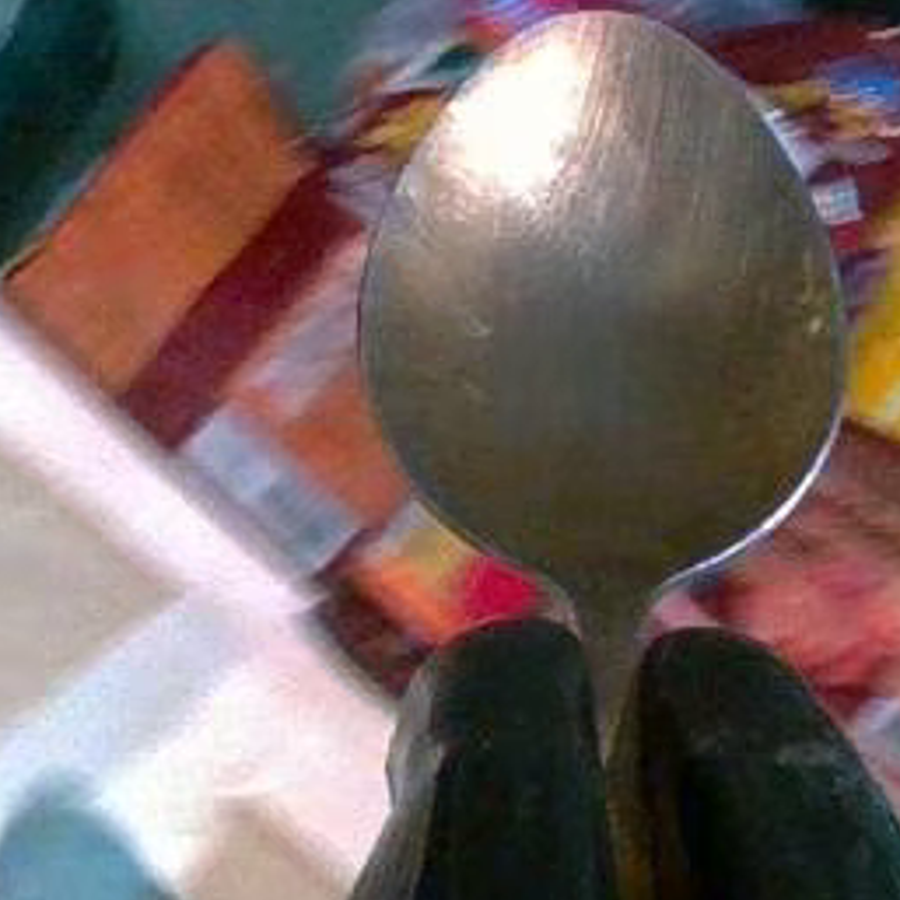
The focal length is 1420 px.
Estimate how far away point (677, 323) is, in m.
0.12
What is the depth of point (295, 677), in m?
0.33
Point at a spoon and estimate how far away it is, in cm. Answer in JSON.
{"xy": [600, 285], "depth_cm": 12.2}
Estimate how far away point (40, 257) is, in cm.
47.2
